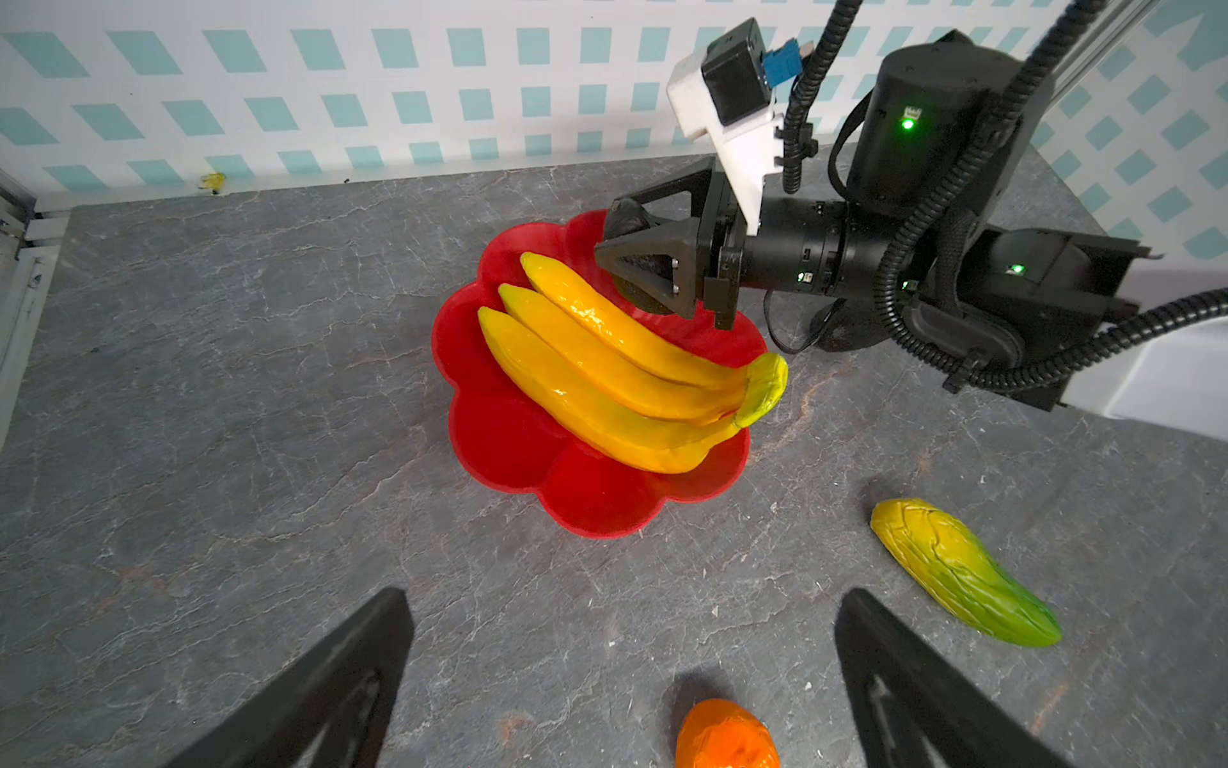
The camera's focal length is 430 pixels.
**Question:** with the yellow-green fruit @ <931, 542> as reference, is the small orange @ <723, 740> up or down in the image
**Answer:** Down

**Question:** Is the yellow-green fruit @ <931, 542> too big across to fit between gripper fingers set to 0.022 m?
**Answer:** Yes

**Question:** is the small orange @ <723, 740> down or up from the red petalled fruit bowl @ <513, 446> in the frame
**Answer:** Down

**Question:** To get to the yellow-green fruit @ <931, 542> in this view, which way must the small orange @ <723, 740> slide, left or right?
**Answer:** Right

